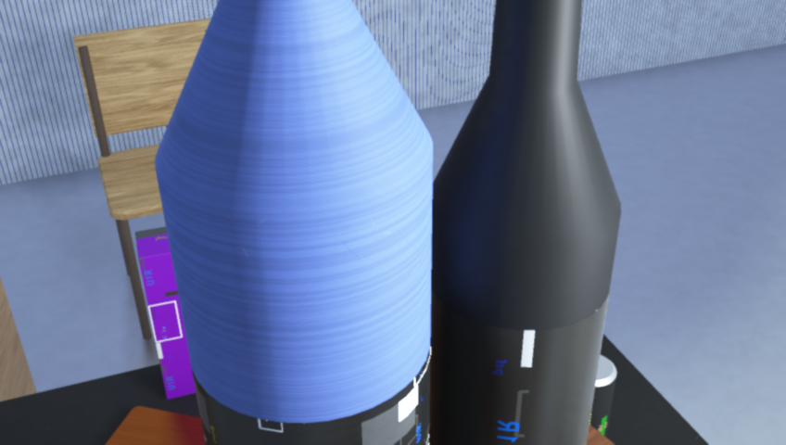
The distance from the camera to pixel x=173, y=319 comes out to 37.7 inches.
Going straight from pixel x=238, y=200 to pixel x=700, y=249 covers 115.9 inches.
Comparing pixel x=700, y=249 and pixel x=238, y=200, the smaller distance from the camera belongs to pixel x=238, y=200.
The image puts pixel x=47, y=190 at a depth of 133.3 inches.
Along the camera's viewing axis, pixel x=551, y=117 is 11.3 inches out.
The distance separating pixel x=551, y=117 and pixel x=173, y=319 is roughly 29.7 inches.
